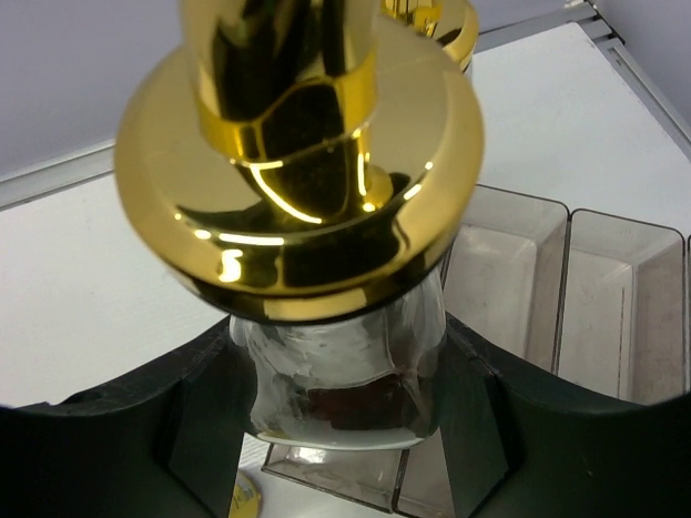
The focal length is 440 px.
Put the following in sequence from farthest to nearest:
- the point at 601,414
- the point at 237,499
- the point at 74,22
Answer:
the point at 74,22, the point at 237,499, the point at 601,414

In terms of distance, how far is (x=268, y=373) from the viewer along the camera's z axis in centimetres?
10.3

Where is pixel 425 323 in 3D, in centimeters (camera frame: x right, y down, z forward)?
(1.9, 1.6, 10.6)

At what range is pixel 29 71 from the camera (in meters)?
0.33

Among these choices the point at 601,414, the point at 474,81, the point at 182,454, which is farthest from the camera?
the point at 474,81

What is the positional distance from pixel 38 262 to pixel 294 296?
406 millimetres

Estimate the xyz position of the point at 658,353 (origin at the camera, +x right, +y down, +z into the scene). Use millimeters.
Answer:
(217, 65, 302)

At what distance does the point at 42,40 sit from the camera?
0.31 meters

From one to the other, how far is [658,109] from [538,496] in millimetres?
503

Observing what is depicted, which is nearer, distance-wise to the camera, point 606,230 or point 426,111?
point 426,111

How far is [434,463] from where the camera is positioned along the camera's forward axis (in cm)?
30.5

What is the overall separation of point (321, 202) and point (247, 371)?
61 mm

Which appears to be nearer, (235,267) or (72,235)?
(235,267)

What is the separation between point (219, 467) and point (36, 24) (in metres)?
0.35

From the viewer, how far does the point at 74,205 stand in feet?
1.29

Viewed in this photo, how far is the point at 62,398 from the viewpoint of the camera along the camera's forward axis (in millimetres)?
332

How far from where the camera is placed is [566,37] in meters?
0.45

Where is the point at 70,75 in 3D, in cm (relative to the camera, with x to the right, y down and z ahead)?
(-22.3, -14.9, 34.7)

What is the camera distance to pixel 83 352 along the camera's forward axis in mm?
344

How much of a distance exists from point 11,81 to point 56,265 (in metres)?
0.15

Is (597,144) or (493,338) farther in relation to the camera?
(597,144)

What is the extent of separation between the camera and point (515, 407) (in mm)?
72
